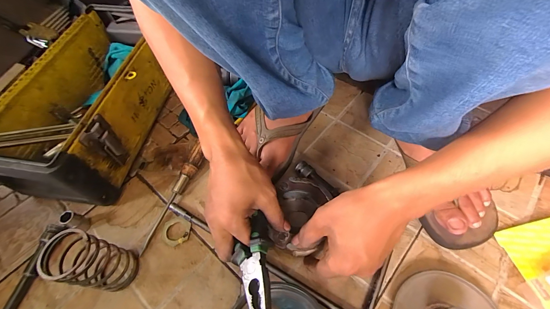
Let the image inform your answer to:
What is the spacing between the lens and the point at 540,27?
10.1cm

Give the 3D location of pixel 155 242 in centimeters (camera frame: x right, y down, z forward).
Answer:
(-17.2, 12.7, 36.8)

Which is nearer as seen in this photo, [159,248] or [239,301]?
[239,301]

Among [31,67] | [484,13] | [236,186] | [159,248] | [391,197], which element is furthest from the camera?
[31,67]

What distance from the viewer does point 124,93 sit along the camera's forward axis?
39.9cm

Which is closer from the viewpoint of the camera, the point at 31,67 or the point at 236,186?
the point at 236,186

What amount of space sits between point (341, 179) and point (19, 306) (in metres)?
0.469

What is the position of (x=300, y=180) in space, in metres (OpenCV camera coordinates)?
(0.036, 0.037, 0.364)

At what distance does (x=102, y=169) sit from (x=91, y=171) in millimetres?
20

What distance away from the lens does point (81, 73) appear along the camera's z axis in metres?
0.500

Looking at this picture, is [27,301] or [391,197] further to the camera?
[27,301]

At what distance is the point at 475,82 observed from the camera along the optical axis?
0.140 metres

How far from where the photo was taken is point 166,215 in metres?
0.387

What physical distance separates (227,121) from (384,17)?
0.651 feet

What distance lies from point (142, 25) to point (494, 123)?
0.371 m

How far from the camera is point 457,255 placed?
1.086 ft

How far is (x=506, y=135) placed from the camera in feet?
0.647

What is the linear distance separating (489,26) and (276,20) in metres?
0.152

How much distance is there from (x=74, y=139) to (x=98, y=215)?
0.453 ft

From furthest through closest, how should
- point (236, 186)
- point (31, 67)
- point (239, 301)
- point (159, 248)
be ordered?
point (31, 67)
point (159, 248)
point (239, 301)
point (236, 186)

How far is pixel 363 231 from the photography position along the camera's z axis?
0.251 m

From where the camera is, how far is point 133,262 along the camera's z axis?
343mm

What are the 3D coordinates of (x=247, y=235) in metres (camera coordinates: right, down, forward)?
(-0.031, 0.092, 0.290)
